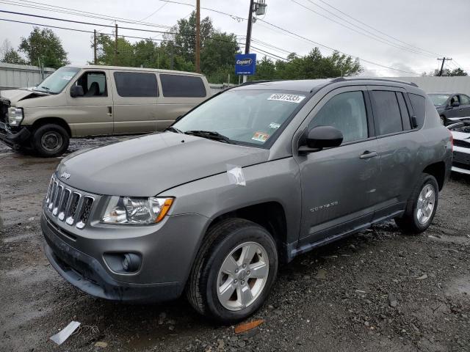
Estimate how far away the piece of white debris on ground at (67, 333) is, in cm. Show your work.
Edge pixels: (53, 342), (80, 322)
Actual size ≈ 22.6 cm
Size in the image = √((80 − 53)² + (342 − 322)²) = 34 px
Focal length ≈ 390 px
Distance from the camera = focal length × actual size / size in the image = 390 × 22.6 / 34 = 259.2 cm
